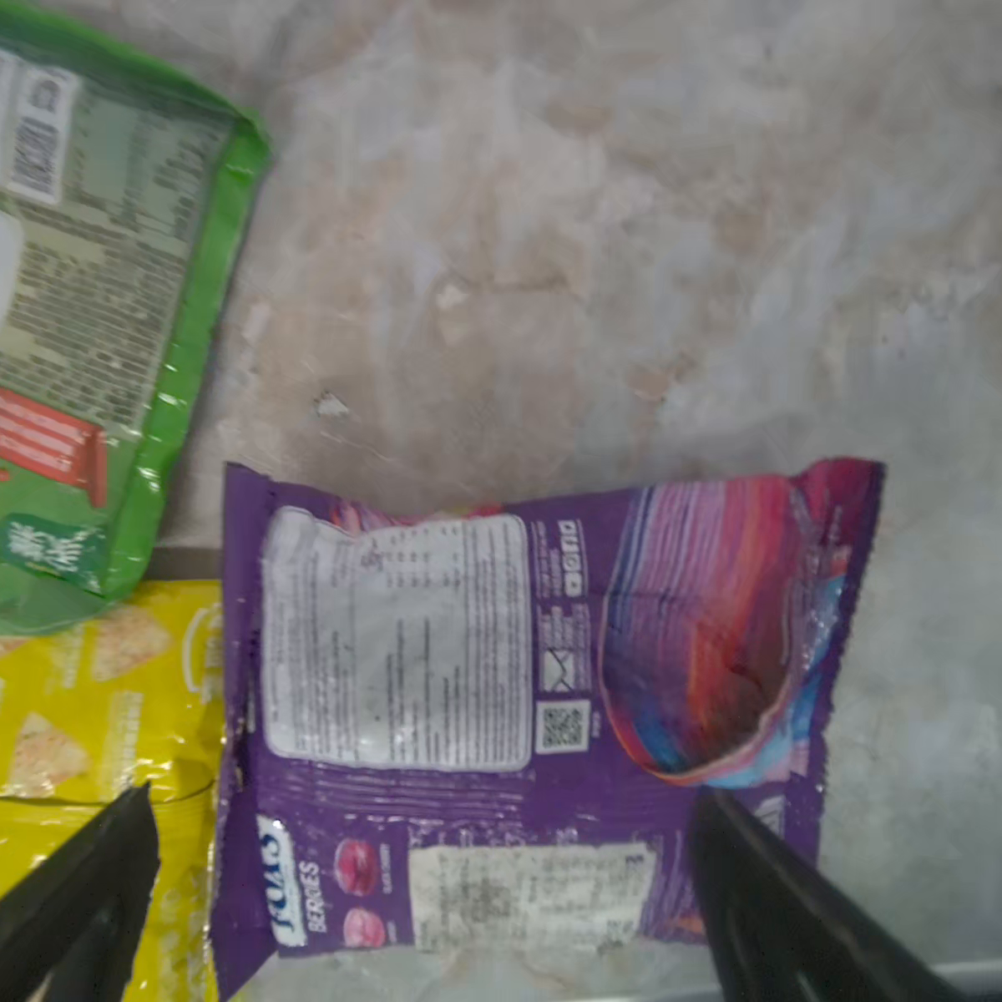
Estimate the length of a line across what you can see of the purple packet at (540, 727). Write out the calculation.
Real size ≈ 14.4 cm
Edge pixels: (231, 731), (824, 724)
Size in the image = sqrt((824 - 231)^2 + (731 - 724)^2) = 593 px
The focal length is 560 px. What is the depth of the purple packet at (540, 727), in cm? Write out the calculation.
Depth = focal length * real size / size in the image = 560 * 14.4 / 593 = 13.6 cm
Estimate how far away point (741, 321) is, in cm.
14.5
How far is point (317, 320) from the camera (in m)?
0.15
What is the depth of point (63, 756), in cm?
14.3
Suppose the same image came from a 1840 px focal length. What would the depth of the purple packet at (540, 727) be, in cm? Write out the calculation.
Depth = focal length * real size / size in the image = 1840 * 14.4 / 593 = 44.7 cm
